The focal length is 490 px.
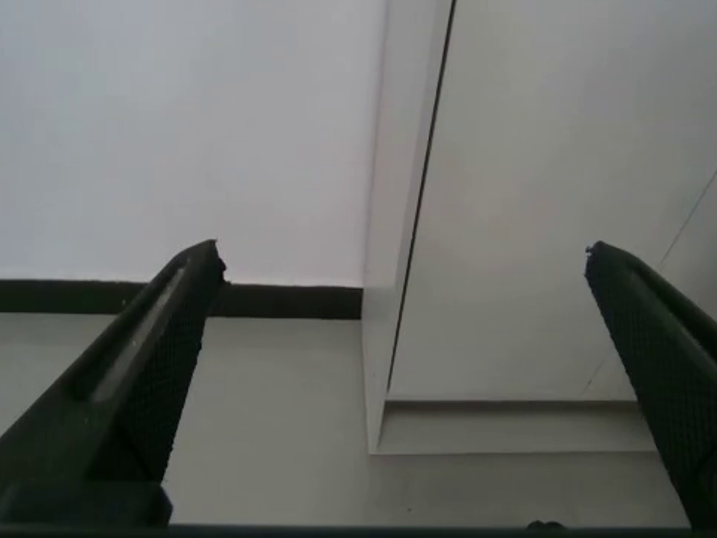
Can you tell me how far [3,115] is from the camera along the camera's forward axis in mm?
671

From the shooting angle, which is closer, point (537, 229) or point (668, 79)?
point (668, 79)

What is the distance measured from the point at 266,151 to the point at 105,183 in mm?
247

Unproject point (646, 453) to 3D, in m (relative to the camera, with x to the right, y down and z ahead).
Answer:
(0.450, 0.289, 0.750)

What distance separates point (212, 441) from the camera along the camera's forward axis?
71.1cm

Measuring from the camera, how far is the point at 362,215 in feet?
2.561

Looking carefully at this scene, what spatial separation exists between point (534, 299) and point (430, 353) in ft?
0.420

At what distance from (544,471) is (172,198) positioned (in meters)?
0.693

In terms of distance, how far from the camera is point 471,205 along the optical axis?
1.420 feet

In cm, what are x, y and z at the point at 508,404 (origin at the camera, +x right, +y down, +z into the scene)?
(23.1, 20.8, 74.6)

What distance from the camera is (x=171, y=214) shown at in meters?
0.766

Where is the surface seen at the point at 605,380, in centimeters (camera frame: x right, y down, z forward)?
(32.0, 14.4, 62.3)

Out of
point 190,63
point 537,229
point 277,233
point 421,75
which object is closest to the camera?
point 421,75

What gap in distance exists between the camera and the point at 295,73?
650 mm

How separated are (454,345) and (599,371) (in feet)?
0.670

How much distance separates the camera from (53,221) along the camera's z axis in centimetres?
76.7

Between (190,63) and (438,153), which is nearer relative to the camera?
(438,153)

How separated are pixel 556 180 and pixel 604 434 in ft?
1.663

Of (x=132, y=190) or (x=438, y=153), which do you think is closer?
(x=438, y=153)

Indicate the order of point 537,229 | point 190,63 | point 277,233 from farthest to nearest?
point 277,233, point 190,63, point 537,229

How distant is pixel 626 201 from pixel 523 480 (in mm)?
453

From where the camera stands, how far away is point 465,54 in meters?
0.353

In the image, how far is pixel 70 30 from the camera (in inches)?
24.14
